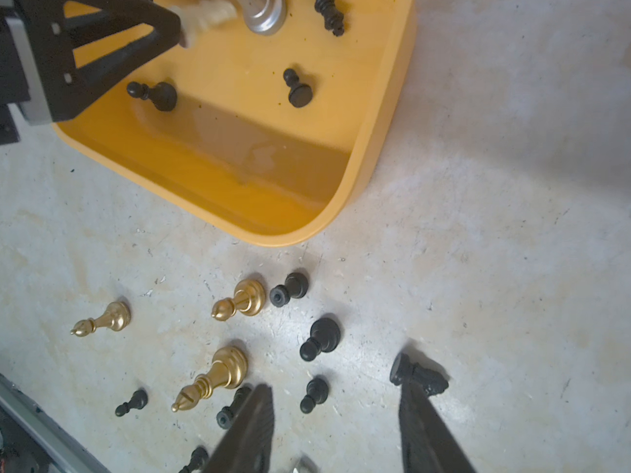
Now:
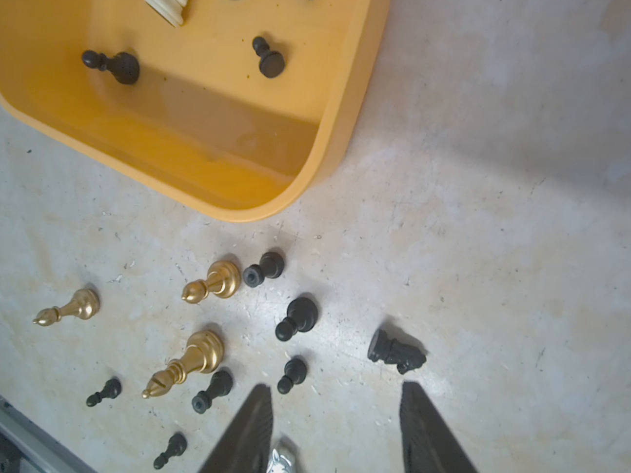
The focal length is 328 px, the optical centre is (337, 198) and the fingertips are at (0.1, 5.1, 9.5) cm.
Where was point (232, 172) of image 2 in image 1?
[261, 196]
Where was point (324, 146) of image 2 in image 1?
[353, 178]
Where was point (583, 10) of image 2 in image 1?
[605, 47]
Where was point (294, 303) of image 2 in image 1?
[317, 324]
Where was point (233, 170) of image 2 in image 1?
[262, 194]
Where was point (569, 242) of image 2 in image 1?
[594, 272]
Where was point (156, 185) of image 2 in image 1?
[188, 206]
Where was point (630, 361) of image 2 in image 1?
out of view
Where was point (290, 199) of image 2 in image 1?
[320, 227]
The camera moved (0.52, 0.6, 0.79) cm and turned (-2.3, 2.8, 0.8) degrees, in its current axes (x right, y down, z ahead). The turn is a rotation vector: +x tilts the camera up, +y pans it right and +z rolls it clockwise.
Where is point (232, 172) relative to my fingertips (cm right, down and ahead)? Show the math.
Same point in image 1: (261, 196)
Lens distortion: small
With the camera's turn undone = (261, 196) rotated by (2.3, -2.8, -0.8) degrees = (244, 184)
Parallax in x = 244 − 232 = 12 px
Pixels from centre = 244 − 337 = -93 px
Depth = (focal length × move right − pixels from centre × move ahead) ÷ parallax = (328 × 0.52 − (-93) × 0.79) ÷ 12 = (170.56 − (-73.47)) ÷ 12 = 244.03 ÷ 12 = 20.3 cm
Right of the camera = (x − centre x) × depth ÷ focal length = (232 − 337) × 20.3 ÷ 328 = -6.5 cm
Down from the camera = (y − centre y) × depth ÷ focal length = (172 − 198) × 20.3 ÷ 328 = -1.6 cm
From the fingertips = (right, down, depth) − fingertips = (-6.5, -1.6, 20.3) − (0.1, 5.1, 9.5) = (-6.6, -6.7, 10.8) cm
Between the fingers? no
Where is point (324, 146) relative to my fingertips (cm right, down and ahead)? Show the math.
Same point in image 1: (353, 178)
Lens distortion: small, but non-square pixels can throw off triangulation
Depth ≈ 13.3 cm
Right of the camera = (x − centre x) × depth ÷ focal length = (324 − 337) × 13.3 ÷ 328 = -0.5 cm
Down from the camera = (y − centre y) × depth ÷ focal length = (146 − 198) × 13.3 ÷ 328 = -2.1 cm
From the fingertips = (right, down, depth) − fingertips = (-0.5, -2.1, 13.3) − (0.1, 5.1, 9.5) = (-0.6, -7.2, 3.8) cm
Between the fingers? no
